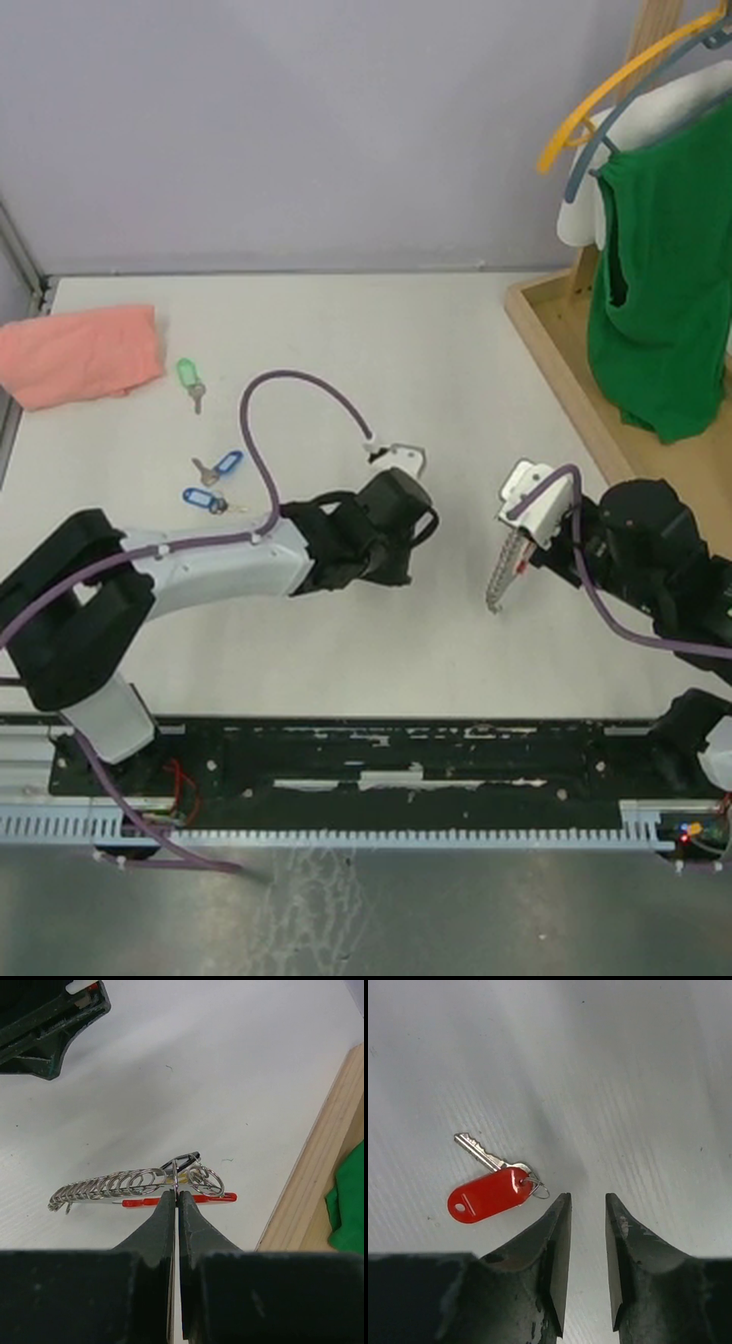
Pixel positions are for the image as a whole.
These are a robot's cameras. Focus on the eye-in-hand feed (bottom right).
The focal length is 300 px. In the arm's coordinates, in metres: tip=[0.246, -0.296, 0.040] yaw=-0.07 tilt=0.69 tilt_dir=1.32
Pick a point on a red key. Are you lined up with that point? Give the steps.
Red key: at (488, 1192)
Going straight down, the gripper lands at: (580, 1185)
Gap right in the image ≈ -0.051 m
Gap up in the image ≈ -0.001 m
Image right, in the arm's axes = (cos(yaw), sin(yaw)) = (cos(-0.07), sin(-0.07)) = (0.998, -0.070)
Image up, in the arm's axes = (-sin(yaw), cos(yaw)) = (0.070, 0.998)
Move = gap right × image right + gap up × image up = -0.051 × (0.998, -0.070) + (-0.001) × (0.070, 0.998) = (-0.051, 0.003) m
Target = tip + move = (0.246, -0.296) + (-0.051, 0.003) = (0.195, -0.293) m
Distance to move = √((-0.051)² + 0.003²) = 0.051 m
Lined up (within 0.02 m)? 0.051 ≥ 0.02, so no
